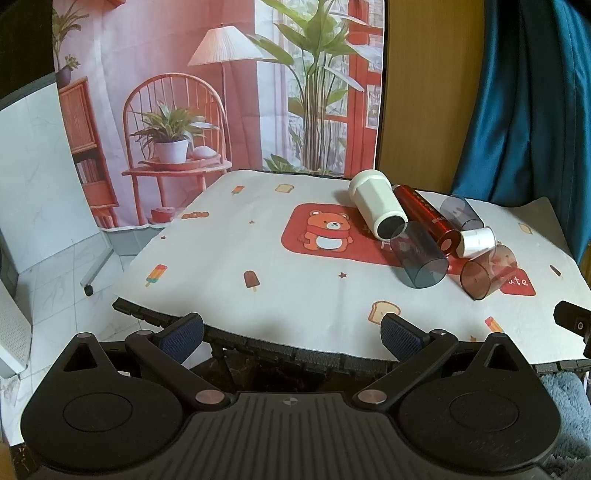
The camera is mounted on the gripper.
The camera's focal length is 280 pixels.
Prompt: For this image, is the spot at (427, 95) less than 30 cm away from the camera?
Response: nope

Prompt: Of the two, the spot at (67, 217) and the spot at (355, 93), which is closest to the camera?
Response: the spot at (355, 93)

Prompt: the spot at (143, 241) further than 60 cm from cam
Response: yep

Prompt: Along the viewing direction, how far away is the spot at (209, 57)?
Response: 65.9 cm

Prompt: How do the spot at (211, 390) and the spot at (75, 109) compare, which is closer to the camera?
Response: the spot at (211, 390)

